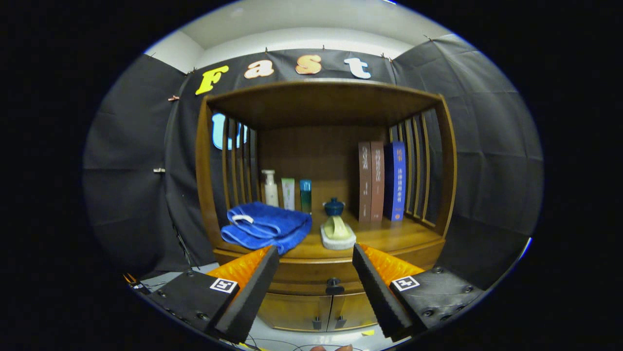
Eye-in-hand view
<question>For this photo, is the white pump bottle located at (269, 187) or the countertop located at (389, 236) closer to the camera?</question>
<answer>The countertop is closer.</answer>
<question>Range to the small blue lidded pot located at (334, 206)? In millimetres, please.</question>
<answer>About 496 millimetres from the camera.</answer>
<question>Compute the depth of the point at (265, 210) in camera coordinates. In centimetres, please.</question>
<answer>38.8 centimetres, roughly.</answer>
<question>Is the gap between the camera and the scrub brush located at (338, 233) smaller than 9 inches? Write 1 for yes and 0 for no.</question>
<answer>0</answer>
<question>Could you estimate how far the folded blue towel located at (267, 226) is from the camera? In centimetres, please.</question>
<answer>It's about 31.6 centimetres away.</answer>
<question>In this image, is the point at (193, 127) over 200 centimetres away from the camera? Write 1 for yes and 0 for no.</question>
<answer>0</answer>
